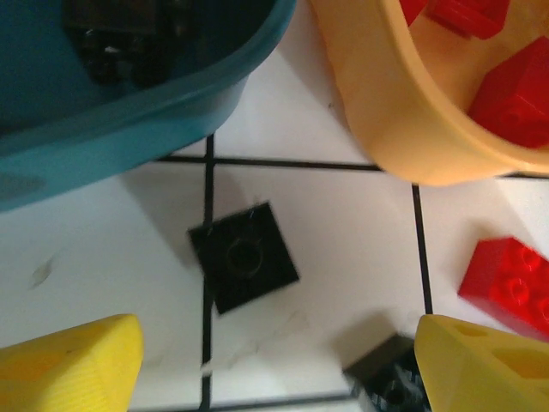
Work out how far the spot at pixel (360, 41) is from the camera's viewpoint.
approx. 5.0 inches
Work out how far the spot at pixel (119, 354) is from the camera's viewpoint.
approx. 3.2 inches
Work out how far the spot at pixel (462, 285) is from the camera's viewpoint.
approx. 6.3 inches
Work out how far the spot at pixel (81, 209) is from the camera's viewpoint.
approx. 5.3 inches
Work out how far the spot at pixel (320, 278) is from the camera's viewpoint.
approx. 5.8 inches
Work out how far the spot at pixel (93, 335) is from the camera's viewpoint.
approx. 3.1 inches
